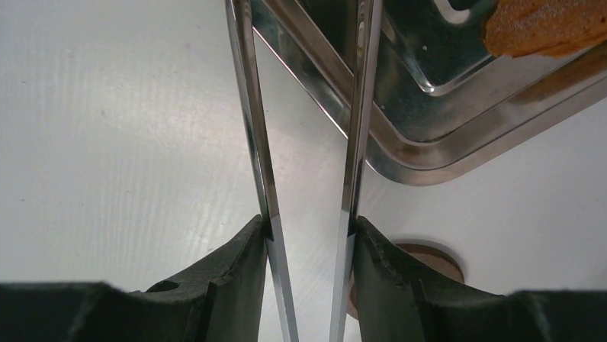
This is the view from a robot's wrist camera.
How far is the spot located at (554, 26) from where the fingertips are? 12 cm
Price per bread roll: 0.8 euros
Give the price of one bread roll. 0.8 euros
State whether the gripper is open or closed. Open
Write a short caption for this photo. Gripper above a pale surface
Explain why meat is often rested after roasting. Resting helps the meat keep more of its juices when it is sliced.
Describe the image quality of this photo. Dim and slightly soft
